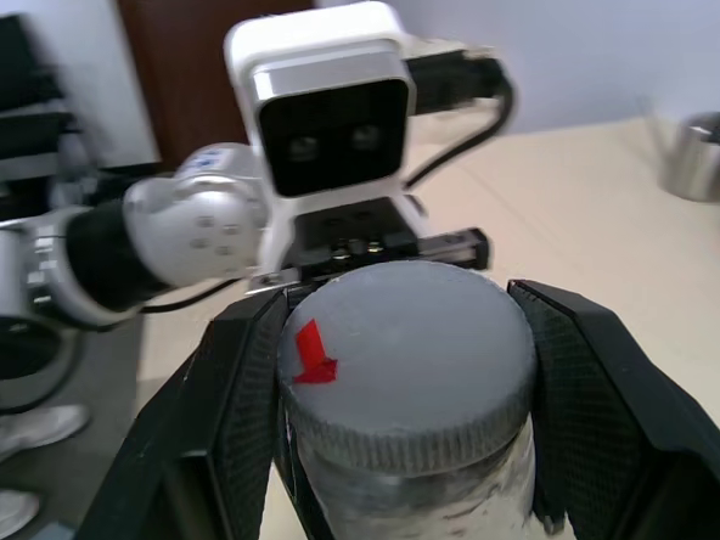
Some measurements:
[request] Which of the lid at (399, 359) and the spot at pixel (243, 189) is at the greater distance from the camera? Answer in a sentence.
[reply] The spot at pixel (243, 189) is further.
[request] From where the camera stands, is the spot at pixel (366, 48) or the spot at pixel (288, 215) closer? Answer in a sentence.
[reply] The nearer one is the spot at pixel (366, 48).
[request] For this image, is the spot at pixel (398, 155) less than 20 cm away from the camera? (Y/N)
[reply] Y
